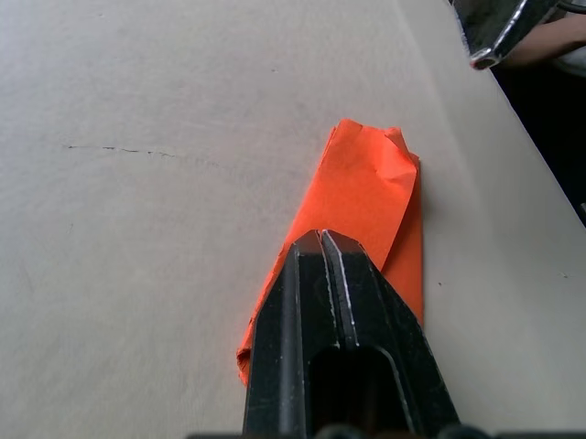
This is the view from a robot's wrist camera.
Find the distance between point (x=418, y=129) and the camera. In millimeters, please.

Looks like 157 millimeters.

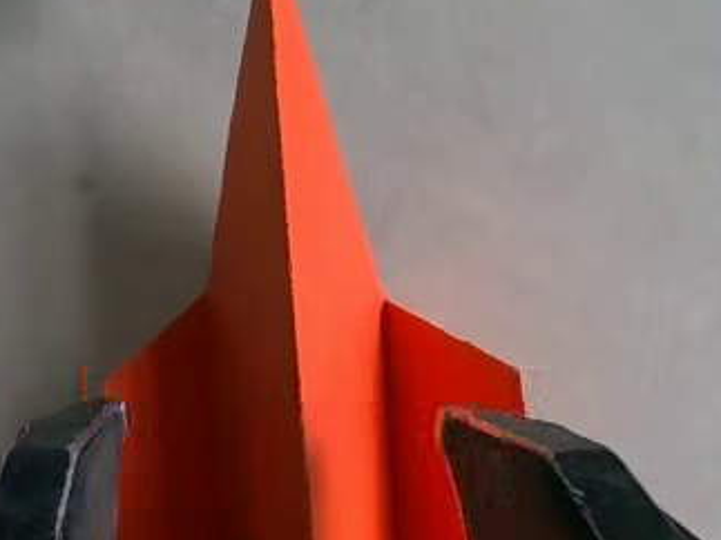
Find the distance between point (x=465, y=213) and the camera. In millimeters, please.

Looks like 177 millimeters.

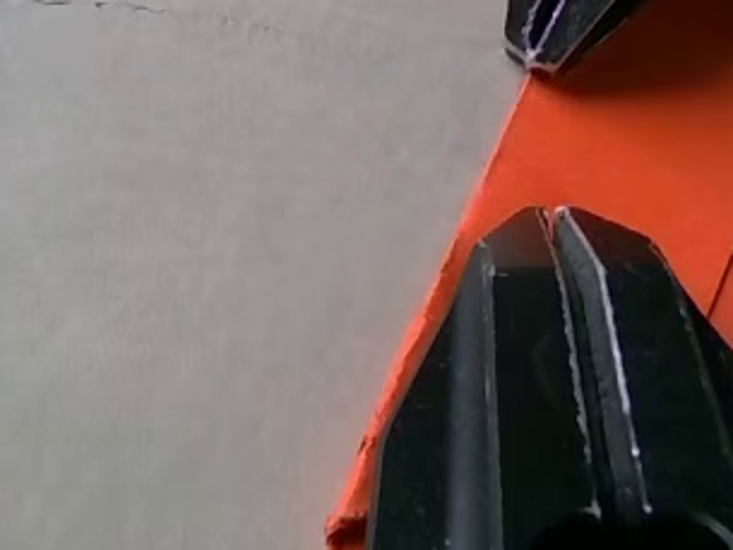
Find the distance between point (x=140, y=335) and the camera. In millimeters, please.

Looks like 93 millimeters.

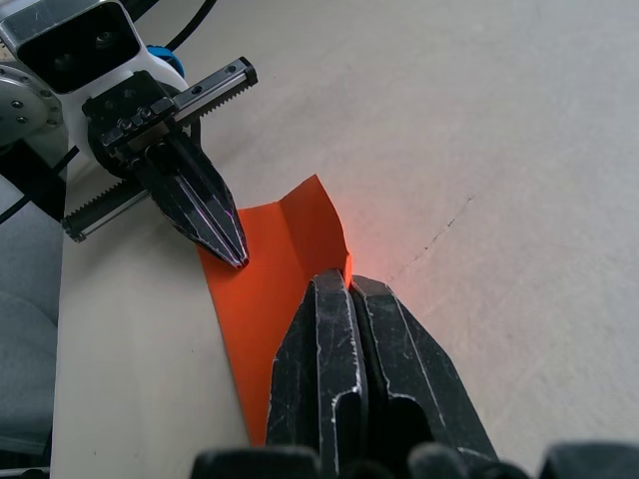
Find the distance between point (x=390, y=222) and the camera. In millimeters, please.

Looks like 144 millimeters.

